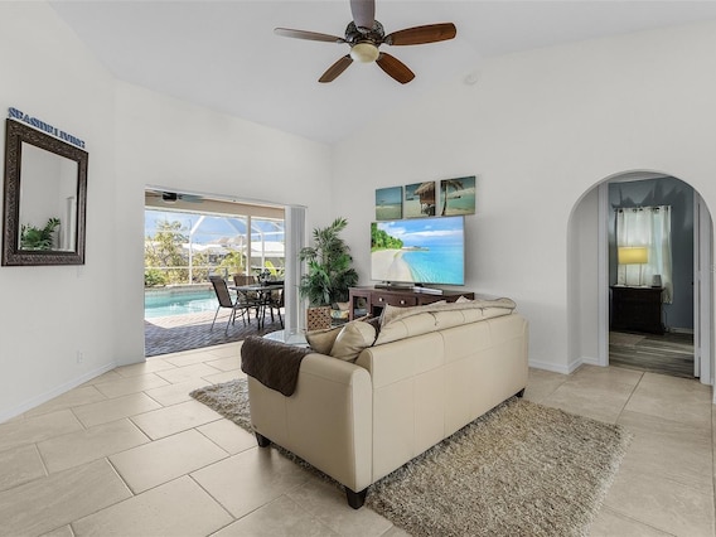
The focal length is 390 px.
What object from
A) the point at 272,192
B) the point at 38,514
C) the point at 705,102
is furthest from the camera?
the point at 272,192

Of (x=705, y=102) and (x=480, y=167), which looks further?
(x=480, y=167)

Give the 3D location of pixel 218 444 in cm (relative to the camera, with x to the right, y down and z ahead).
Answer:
(-90, 113, 248)

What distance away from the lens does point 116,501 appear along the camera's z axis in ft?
6.19

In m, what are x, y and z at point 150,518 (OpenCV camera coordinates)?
(-0.95, 1.15, 1.75)

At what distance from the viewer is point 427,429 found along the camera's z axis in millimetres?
2206

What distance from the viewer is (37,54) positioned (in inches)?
120

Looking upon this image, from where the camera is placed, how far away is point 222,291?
244 inches

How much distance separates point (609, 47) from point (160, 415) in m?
5.14

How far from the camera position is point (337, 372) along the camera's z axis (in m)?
1.81

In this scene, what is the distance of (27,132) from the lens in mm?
2903

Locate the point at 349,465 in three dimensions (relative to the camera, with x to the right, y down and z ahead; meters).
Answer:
(-0.04, 0.91, 1.79)

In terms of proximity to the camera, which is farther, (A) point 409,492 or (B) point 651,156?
(B) point 651,156

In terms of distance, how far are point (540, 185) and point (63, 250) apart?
4675mm

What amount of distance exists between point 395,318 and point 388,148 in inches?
155

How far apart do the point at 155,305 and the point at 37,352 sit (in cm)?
741

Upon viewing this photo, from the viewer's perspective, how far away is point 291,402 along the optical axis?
2082 millimetres

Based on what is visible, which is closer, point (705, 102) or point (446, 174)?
point (705, 102)

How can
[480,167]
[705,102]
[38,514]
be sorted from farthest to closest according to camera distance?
[480,167] → [705,102] → [38,514]

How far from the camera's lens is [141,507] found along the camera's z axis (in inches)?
72.4

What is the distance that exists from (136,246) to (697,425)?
17.5 ft

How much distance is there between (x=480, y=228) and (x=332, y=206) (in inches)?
105

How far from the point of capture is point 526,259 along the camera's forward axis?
14.1 feet
